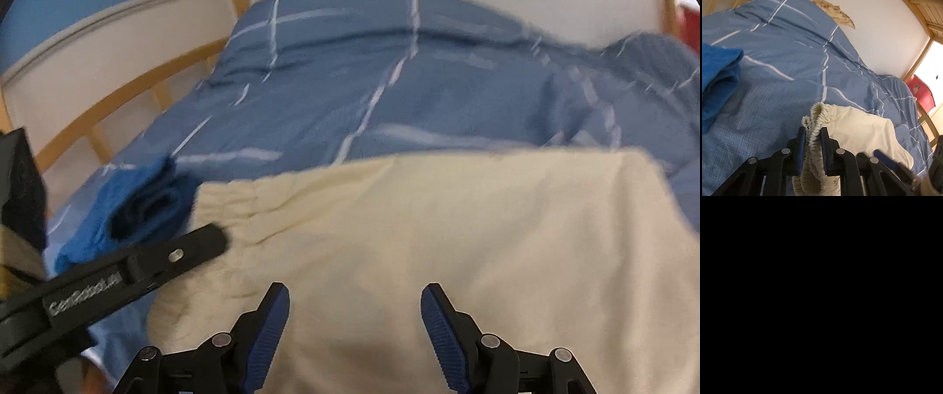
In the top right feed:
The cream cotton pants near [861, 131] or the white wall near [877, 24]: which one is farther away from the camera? the white wall
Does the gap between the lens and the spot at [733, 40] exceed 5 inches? yes
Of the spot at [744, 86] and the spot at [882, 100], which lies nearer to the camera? the spot at [744, 86]
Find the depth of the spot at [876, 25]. around 32.8 inches
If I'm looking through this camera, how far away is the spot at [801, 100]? around 8.0 inches
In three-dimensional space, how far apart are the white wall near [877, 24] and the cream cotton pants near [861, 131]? around 43.5 inches
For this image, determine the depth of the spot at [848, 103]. around 11.7 inches
